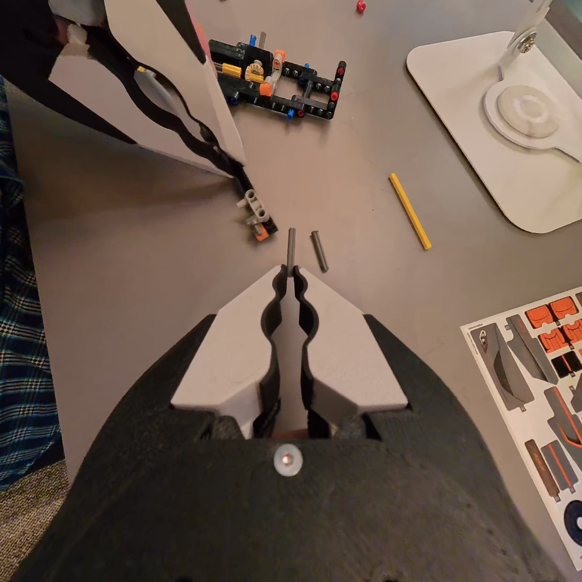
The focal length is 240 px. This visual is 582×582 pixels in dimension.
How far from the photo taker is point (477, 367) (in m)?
0.174

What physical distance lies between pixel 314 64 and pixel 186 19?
6.96 inches

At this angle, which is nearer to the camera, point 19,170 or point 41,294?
point 41,294

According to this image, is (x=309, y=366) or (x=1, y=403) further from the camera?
(x=1, y=403)

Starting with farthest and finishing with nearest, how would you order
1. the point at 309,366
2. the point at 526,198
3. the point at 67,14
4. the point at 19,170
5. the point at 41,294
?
1. the point at 526,198
2. the point at 19,170
3. the point at 41,294
4. the point at 67,14
5. the point at 309,366

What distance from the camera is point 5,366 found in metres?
0.166

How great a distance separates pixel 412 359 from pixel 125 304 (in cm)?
17.1

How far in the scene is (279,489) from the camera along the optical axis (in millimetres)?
45

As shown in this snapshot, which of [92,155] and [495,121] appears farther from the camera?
[495,121]

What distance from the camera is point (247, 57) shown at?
0.212 metres

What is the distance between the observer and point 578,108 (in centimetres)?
25.3

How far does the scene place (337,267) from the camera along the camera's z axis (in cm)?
18.4

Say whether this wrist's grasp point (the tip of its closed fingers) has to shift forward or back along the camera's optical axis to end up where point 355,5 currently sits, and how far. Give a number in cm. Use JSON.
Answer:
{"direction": "forward", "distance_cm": 11.6}

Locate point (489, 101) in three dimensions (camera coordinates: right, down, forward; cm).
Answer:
(19.3, -18.4, 23.7)

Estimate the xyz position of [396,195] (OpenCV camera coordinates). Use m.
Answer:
(0.090, -0.081, 0.207)

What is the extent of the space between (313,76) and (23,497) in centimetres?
116.9

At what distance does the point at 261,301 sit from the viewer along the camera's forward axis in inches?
3.99

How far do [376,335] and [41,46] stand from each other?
0.188 meters

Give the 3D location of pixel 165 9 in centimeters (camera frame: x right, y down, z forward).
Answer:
(-5.5, -12.3, 10.7)

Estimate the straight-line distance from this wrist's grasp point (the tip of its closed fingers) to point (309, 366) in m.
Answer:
0.087

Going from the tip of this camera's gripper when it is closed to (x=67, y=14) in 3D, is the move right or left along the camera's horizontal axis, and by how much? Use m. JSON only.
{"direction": "left", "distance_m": 0.106}

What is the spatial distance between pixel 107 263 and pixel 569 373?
1.113 feet

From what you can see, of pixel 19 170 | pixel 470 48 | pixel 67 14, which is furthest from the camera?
pixel 470 48

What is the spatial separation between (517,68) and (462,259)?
0.239 m

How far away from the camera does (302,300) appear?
4.10 inches

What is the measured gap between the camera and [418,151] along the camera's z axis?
0.223 metres

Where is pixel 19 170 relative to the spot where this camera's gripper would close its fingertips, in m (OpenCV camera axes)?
(-0.199, -0.073, 0.026)
